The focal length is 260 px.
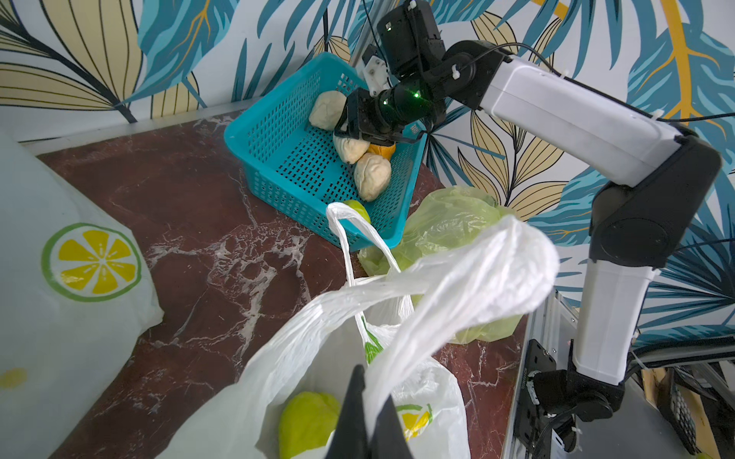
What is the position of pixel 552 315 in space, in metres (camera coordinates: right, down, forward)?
(0.464, 0.204, 0.643)

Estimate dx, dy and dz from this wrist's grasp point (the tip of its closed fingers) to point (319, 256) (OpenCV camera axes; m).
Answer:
(-0.076, -0.008, 0.321)

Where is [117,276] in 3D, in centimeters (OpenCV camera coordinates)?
(-22.3, 4.0, 22.9)

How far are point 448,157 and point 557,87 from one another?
43.5 cm

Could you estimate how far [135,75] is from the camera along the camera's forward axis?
355 millimetres

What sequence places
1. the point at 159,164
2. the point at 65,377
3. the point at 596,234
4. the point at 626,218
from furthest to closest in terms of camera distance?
1. the point at 159,164
2. the point at 596,234
3. the point at 626,218
4. the point at 65,377

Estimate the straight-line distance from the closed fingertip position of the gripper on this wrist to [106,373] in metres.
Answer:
0.25

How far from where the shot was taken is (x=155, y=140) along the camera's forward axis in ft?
1.24

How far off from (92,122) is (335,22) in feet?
1.56

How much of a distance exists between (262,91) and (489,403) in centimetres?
71.2

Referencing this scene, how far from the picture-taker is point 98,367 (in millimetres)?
208

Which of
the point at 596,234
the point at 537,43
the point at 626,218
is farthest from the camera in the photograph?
the point at 537,43

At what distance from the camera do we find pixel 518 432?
16.91 inches

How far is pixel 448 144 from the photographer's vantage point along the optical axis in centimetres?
68.9

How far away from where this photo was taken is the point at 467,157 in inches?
26.63

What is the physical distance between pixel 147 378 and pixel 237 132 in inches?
10.59

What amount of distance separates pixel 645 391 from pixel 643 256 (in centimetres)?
68.2

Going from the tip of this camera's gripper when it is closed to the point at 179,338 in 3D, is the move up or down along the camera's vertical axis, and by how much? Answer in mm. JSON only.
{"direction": "down", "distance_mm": 64}

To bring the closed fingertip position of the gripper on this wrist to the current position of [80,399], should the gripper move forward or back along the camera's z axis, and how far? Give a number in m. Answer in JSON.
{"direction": "forward", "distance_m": 0.102}

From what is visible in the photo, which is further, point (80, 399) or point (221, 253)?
point (221, 253)

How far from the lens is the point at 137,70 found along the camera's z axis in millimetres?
353

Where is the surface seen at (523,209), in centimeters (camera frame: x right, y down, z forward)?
(40.0, -4.5, 65.6)

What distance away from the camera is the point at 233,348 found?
11.99 inches

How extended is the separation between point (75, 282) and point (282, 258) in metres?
0.21

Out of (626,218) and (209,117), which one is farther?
(209,117)

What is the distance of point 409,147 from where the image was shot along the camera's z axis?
21.77 inches
